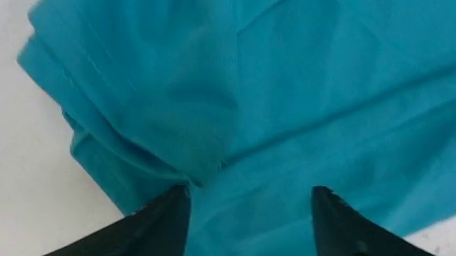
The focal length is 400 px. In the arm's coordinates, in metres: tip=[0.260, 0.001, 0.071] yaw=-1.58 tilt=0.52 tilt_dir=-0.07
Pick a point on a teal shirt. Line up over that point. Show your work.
Teal shirt: at (369, 56)
Where the gripper would land: (248, 146)
Error right in the image: about 0.060 m
Error up in the image: about 0.044 m
Image right, in the arm's axes = (cos(yaw), sin(yaw)) = (cos(-1.58), sin(-1.58)) = (-0.009, -1.000)
Image up, in the arm's axes = (-sin(yaw), cos(yaw)) = (1.000, -0.009)
Move = error right * image right + error up * image up = 0.060 * (-0.009, -1.000) + 0.044 * (1.000, -0.009) = (0.043, -0.060) m
Target = tip + move = (0.260, 0.001) + (0.043, -0.060) = (0.303, -0.059) m
Distance to move = sqrt(0.043^2 + (-0.060)^2) = 0.074 m
Lined up before the move (within 0.02 m)? 0.074 >= 0.02, so no
